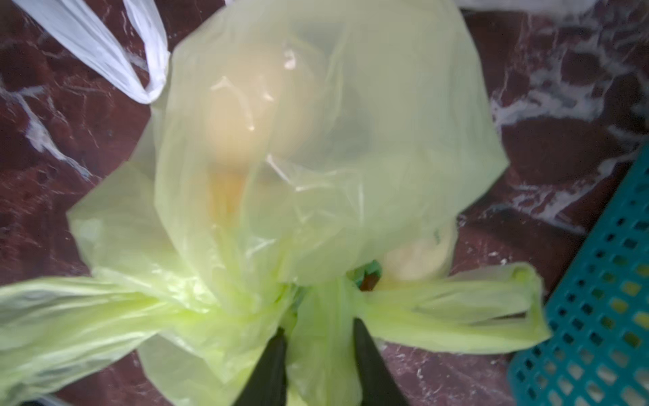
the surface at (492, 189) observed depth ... 16.7 centimetres
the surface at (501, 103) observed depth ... 15.8 centimetres
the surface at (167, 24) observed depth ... 17.0 centimetres
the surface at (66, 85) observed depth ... 18.9 centimetres
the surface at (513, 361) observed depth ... 18.2 centimetres
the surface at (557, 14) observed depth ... 14.6 centimetres
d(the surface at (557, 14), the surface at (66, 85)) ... 36.8 centimetres
